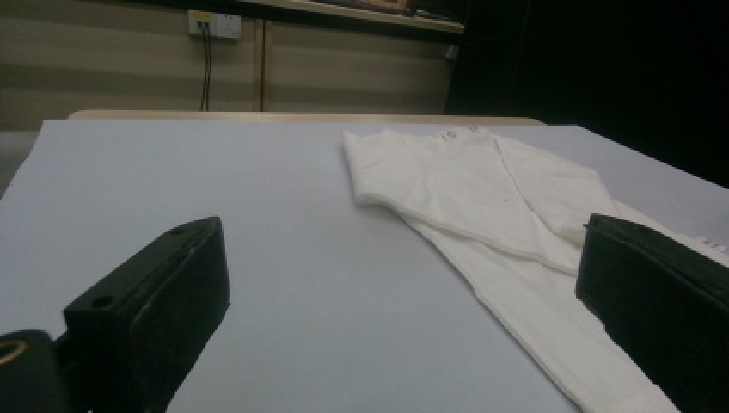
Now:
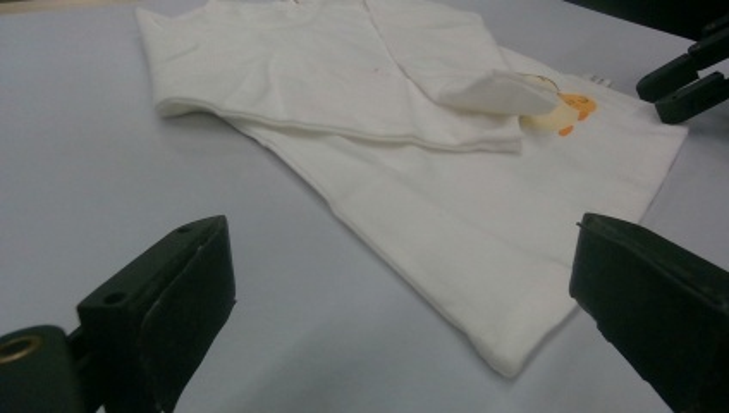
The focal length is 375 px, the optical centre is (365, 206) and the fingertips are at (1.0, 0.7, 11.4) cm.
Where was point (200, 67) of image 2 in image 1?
[385, 176]
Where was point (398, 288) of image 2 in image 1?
[522, 359]
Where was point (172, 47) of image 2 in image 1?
[366, 159]
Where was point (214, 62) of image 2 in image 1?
[393, 174]
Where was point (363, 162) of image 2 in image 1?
[499, 266]
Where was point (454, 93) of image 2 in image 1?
[573, 230]
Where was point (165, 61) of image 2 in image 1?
[363, 168]
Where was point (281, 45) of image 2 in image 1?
[435, 169]
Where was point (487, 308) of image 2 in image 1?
[598, 394]
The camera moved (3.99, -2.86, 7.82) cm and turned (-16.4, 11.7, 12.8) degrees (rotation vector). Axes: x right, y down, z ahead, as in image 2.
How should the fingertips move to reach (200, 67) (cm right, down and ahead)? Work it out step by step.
Same point in image 1: (385, 176)
Lens distortion: small
Corrected for the turn = (385, 176) rotated by (16.4, -11.7, -12.8) degrees = (286, 67)
Parallax in x = 286 - 200 = 86 px
Pixels from centre = 286 - 365 = -79 px
Depth = (focal length * move right - pixels from centre * move ahead) / parallax = (375 * 3.99 - (-79) * 7.82) / 86 = (1496.25 - (-617.78)) / 86 = 2114.03 / 86 = 24.6 cm
Right of the camera = (x - centre x) * depth / focal length = (200 - 365) * 24.6 / 375 = -10.8 cm
Down from the camera = (y - centre y) * depth / focal length = (67 - 206) * 24.6 / 375 = -9.1 cm
Offset = (right, down, depth) - fingertips = (-10.8, -9.1, 24.6) - (1.0, 0.7, 11.4) = (-11.8, -9.8, 13.2) cm
If I closed now, would that point be between the fingertips? no
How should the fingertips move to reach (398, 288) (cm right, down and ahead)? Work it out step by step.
Same point in image 1: (522, 359)
Lens distortion: small
Corrected for the turn = (522, 359) rotated by (16.4, -11.7, -12.8) degrees = (447, 214)
Parallax in y = 214 - 288 = -74 px
Pixels from centre = 214 - 206 = 8 px
Depth = (focal length * move down - pixels from centre * move ahead) / parallax = (375 * (-2.86) - 8 * 7.82) / (-74) = (-1072.5 - 62.56) / (-74) = -1135.06 / (-74) = 15.3 cm
Right of the camera = (x - centre x) * depth / focal length = (398 - 365) * 15.3 / 375 = 1.3 cm
Down from the camera = (y - centre y) * depth / focal length = (288 - 206) * 15.3 / 375 = 3.3 cm
Offset = (right, down, depth) - fingertips = (1.3, 3.3, 15.3) - (1.0, 0.7, 11.4) = (0.3, 2.6, 3.9) cm
If I closed now, would that point be between the fingertips? no
